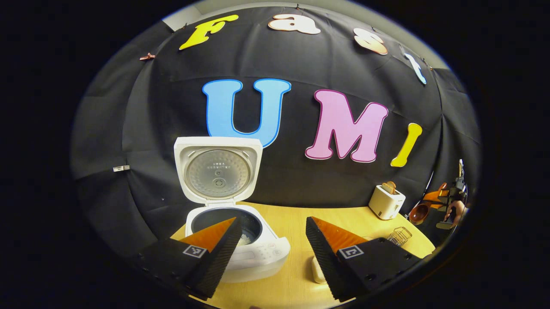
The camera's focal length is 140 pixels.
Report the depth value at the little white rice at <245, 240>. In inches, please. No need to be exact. ~15 inches
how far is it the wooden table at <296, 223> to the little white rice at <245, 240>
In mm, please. ~294 millimeters
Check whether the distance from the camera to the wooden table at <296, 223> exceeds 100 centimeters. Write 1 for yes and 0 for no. 0
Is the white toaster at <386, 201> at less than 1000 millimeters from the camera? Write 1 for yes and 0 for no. 1
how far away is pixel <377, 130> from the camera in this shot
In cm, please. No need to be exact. ~45 centimeters
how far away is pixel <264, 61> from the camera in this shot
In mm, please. ~385 millimeters
